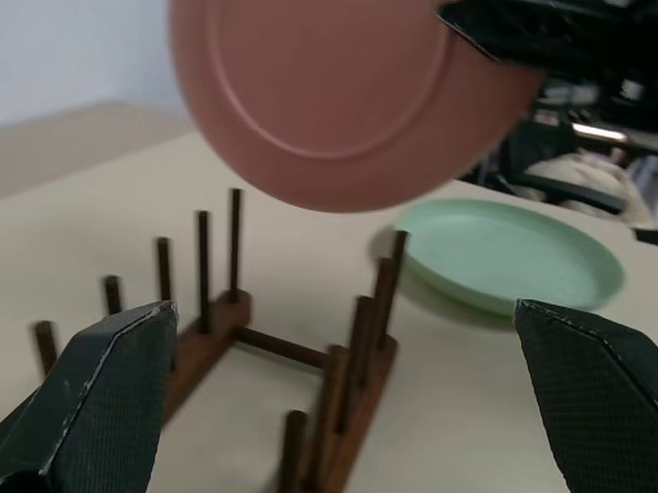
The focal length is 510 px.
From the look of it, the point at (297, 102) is 25.3 centimeters from the camera.
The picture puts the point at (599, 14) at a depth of 20.3 centimeters.
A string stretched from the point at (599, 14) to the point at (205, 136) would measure 18.5 centimeters.
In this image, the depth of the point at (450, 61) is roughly 22.3 centimeters.
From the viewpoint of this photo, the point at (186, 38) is 26.0 centimeters away.
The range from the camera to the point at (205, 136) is 27.5 centimeters.
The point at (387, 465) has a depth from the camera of 25.1 centimeters.
